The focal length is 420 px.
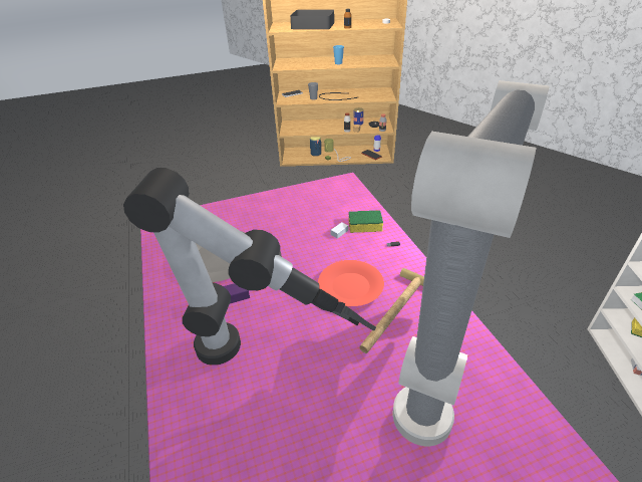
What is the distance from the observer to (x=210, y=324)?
935 millimetres

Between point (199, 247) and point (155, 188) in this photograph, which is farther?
point (199, 247)

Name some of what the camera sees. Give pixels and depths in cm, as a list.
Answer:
- sponge (365, 221): 139.5 cm
- hammer (393, 308): 111.1 cm
- plate (352, 282): 122.3 cm

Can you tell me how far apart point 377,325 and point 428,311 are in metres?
0.481

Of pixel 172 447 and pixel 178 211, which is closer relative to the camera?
pixel 178 211

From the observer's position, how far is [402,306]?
1.130 m

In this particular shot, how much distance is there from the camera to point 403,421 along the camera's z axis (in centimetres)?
86.1

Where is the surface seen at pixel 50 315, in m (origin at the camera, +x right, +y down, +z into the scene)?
(-1.325, 0.366, 2.047)

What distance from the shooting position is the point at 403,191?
2.816 m

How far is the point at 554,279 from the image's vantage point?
2.125 meters

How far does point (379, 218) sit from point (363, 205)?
151mm

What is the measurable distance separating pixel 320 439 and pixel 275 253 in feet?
1.311

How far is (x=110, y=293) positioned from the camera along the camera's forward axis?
215.2 cm

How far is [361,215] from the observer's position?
1422mm

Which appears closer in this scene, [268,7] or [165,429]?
[165,429]

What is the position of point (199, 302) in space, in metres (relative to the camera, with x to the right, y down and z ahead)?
(-0.267, 0.135, 0.915)

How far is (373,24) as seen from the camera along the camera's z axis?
2.640 m

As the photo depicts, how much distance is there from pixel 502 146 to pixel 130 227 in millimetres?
2573
